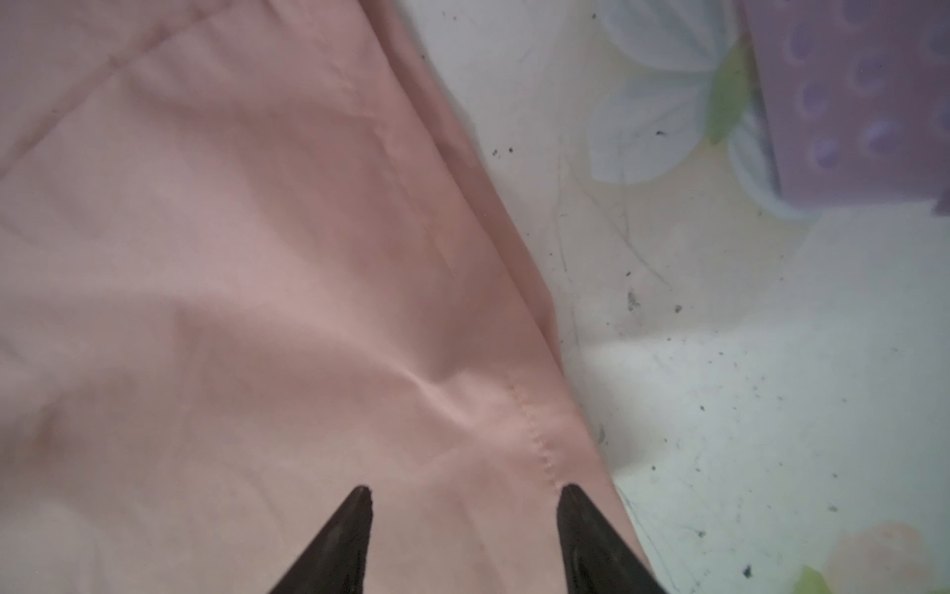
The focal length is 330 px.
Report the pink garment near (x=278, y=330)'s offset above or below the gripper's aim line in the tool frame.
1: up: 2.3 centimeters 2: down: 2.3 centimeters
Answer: 1
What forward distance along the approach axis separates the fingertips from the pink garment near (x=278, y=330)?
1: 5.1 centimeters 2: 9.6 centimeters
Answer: 1
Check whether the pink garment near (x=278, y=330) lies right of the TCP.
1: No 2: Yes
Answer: 1
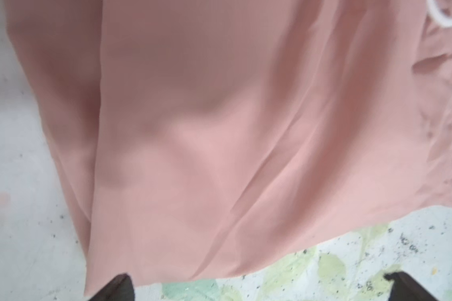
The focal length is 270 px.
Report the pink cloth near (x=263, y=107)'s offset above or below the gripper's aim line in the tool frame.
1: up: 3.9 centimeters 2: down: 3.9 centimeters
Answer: 1
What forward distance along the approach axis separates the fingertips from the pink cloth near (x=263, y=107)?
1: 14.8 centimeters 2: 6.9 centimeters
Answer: 2
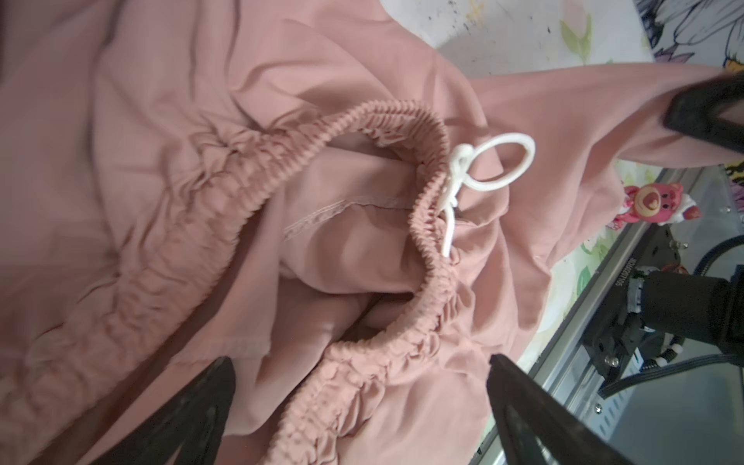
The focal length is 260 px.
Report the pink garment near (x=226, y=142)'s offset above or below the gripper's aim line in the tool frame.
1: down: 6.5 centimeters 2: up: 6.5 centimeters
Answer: 2
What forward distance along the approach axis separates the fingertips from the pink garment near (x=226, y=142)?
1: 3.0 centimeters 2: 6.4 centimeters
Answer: 2
